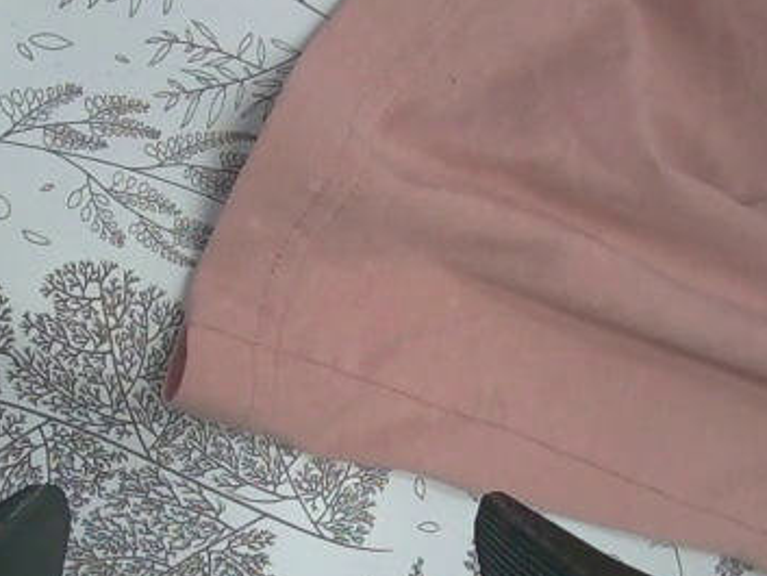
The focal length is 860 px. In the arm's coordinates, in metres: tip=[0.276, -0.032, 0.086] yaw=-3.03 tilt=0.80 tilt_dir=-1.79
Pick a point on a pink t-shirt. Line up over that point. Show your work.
Pink t-shirt: at (600, 231)
Spot straight below the gripper: (176, 442)
Gap right in the image: about 0.124 m
Gap up in the image: about 0.057 m
Image right, in the arm's axes = (cos(yaw), sin(yaw)) = (cos(-3.03), sin(-3.03)) = (-0.994, -0.111)
Image up, in the arm's axes = (-sin(yaw), cos(yaw)) = (0.111, -0.994)
Move = gap right * image right + gap up * image up = 0.124 * (-0.994, -0.111) + 0.057 * (0.111, -0.994) = (-0.117, -0.070) m
Target = tip + move = (0.276, -0.032) + (-0.117, -0.070) = (0.159, -0.102) m
Length of the move = sqrt((-0.117)^2 + (-0.070)^2) = 0.136 m
Lined up already (within 0.02 m)? 0.136 >= 0.02, so no
